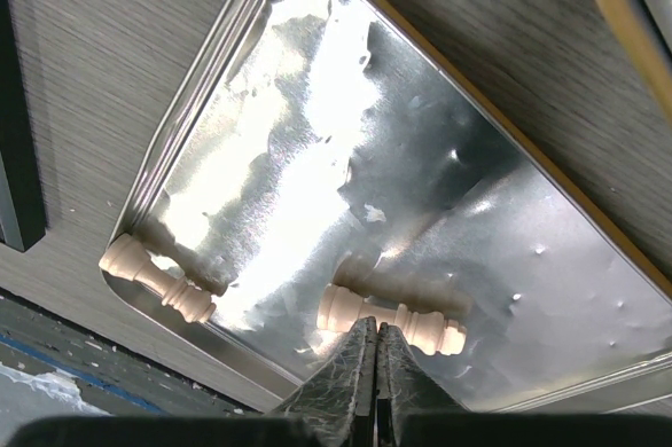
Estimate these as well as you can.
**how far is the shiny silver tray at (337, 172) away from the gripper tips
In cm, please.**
The distance separating the shiny silver tray at (337, 172) from the fingertips is 5.1 cm.

